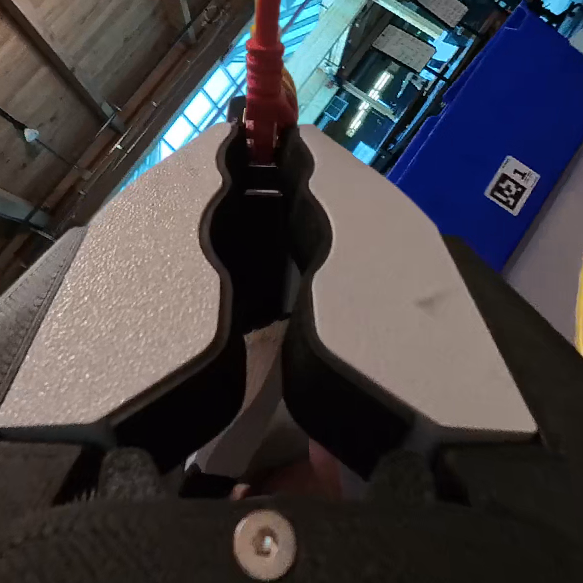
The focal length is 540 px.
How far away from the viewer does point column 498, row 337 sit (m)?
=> I'd say 0.08 metres.
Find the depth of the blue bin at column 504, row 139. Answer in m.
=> It's 0.42 metres away.
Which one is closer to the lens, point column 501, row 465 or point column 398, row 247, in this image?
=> Point column 501, row 465 is closer.
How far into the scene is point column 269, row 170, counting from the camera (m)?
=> Estimated at 0.13 metres.
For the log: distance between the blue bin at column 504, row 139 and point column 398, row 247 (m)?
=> It comes to 0.38 metres.
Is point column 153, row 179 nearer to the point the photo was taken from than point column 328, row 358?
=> no
